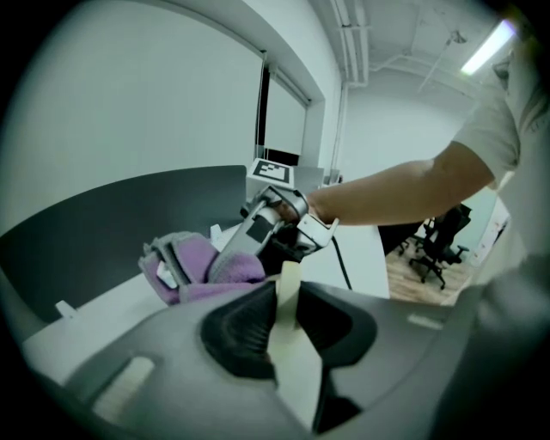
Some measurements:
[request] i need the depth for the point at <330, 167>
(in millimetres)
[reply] Looks like 2215 mm.
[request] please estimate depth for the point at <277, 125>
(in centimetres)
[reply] Close to 89.1 cm.
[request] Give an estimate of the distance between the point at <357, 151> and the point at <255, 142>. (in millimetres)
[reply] They're about 2292 mm apart.
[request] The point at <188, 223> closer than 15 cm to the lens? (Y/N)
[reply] N.
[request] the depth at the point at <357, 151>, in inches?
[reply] I'd estimate 83.2 in.
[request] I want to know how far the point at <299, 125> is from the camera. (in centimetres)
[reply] Somewhere near 117.9 cm.
